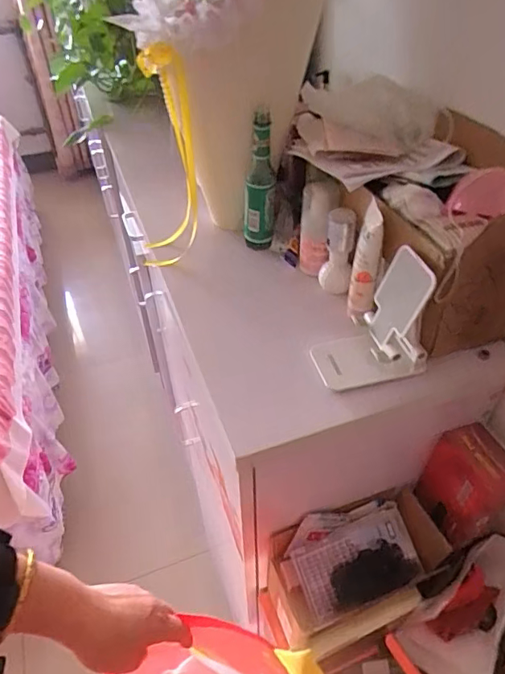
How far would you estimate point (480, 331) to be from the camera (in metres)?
0.50

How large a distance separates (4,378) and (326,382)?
841 mm

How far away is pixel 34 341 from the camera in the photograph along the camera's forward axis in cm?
143.7

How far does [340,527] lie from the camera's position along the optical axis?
22.75 inches

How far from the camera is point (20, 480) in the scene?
944 millimetres

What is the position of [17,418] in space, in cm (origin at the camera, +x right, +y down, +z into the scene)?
(-49.8, 17.3, 102.1)

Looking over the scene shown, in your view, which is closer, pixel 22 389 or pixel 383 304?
pixel 383 304

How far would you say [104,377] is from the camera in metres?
1.75

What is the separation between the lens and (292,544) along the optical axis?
0.57 m

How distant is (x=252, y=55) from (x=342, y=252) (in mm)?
318

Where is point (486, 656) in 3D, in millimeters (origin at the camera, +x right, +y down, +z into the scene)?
(258, 352, 532)

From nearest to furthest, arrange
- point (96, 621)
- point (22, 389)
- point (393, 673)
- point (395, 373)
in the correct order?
point (96, 621)
point (395, 373)
point (393, 673)
point (22, 389)

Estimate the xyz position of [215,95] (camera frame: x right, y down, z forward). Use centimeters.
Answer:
(-5.8, -37.3, 74.4)

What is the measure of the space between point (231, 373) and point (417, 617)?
0.45 metres

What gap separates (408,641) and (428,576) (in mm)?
92

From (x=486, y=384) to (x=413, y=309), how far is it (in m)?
0.15

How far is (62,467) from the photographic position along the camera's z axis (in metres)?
1.29

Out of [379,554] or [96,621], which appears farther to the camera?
[379,554]

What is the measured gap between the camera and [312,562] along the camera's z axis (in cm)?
56.3

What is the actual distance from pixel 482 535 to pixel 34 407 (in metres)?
1.02

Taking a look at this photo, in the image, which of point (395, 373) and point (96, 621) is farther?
point (395, 373)

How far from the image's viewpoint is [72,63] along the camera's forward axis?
1.25 metres

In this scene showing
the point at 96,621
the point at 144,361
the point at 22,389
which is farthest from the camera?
the point at 144,361
